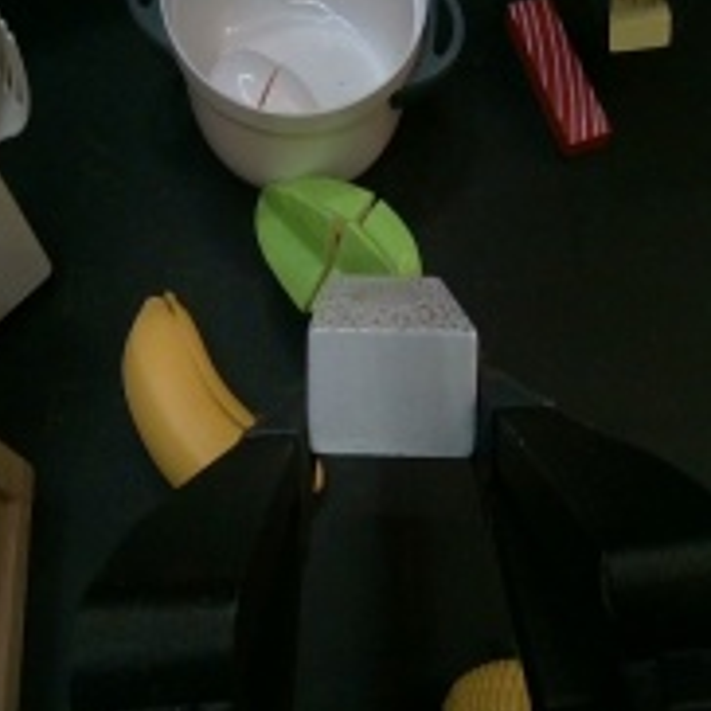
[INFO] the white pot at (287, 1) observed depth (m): 0.323
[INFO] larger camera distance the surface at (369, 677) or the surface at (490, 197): surface at (490, 197)
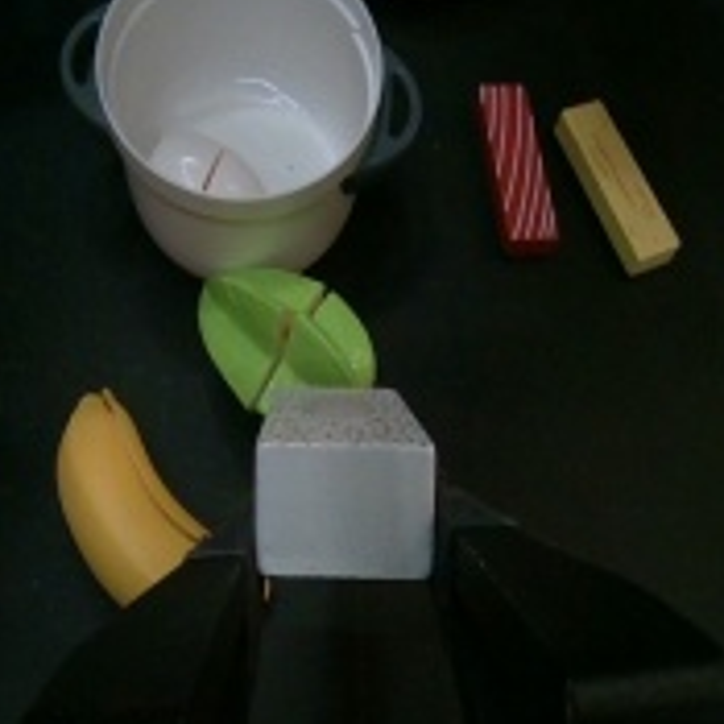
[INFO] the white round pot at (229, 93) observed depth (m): 0.332
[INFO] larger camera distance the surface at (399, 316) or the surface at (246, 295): surface at (399, 316)
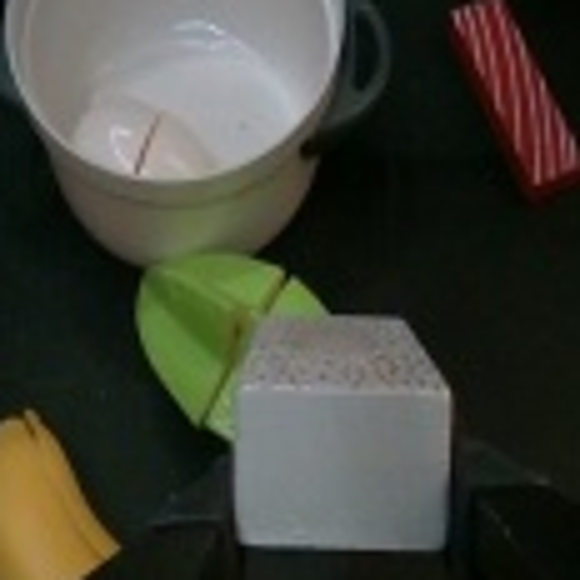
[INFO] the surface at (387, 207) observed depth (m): 0.324
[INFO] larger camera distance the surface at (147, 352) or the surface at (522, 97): surface at (522, 97)
